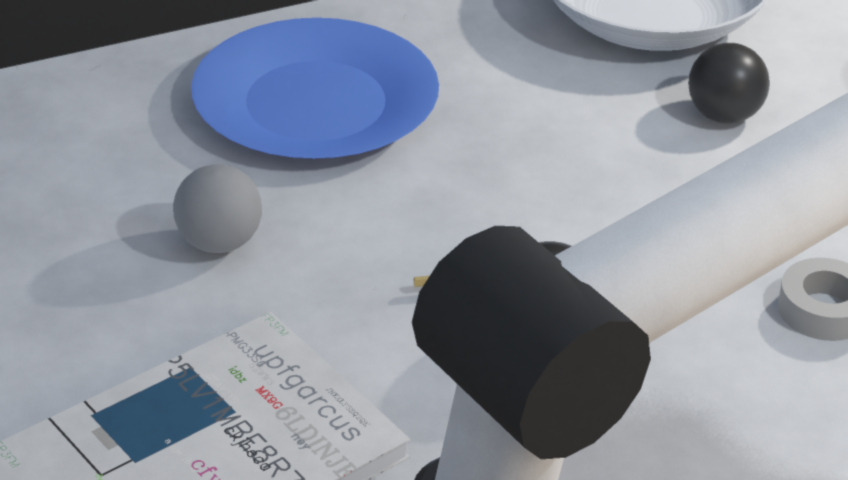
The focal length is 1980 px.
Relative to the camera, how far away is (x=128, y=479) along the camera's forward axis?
1.10 metres

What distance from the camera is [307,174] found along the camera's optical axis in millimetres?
1345

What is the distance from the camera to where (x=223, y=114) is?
54.15 inches

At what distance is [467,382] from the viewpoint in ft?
2.19

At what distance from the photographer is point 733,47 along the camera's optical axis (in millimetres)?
1375

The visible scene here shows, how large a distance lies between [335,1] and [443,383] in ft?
1.42

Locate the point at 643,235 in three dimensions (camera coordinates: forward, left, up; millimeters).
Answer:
(682, -75, 2)

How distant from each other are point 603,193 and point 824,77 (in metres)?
0.22

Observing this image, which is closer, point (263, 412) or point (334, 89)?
point (263, 412)

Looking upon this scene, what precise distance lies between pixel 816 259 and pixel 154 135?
1.508ft

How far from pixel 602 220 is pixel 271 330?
9.80 inches

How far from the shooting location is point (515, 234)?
682mm

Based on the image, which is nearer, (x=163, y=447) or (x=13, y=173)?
(x=163, y=447)

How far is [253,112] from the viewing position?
1.39 m

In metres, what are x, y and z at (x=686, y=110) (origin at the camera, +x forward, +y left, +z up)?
(1.414, -0.187, 0.092)

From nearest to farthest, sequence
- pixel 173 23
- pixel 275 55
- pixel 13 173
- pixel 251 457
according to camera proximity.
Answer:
pixel 251 457, pixel 13 173, pixel 275 55, pixel 173 23

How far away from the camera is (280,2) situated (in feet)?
5.75

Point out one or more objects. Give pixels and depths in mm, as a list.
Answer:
- ball (217, 208): 1239 mm
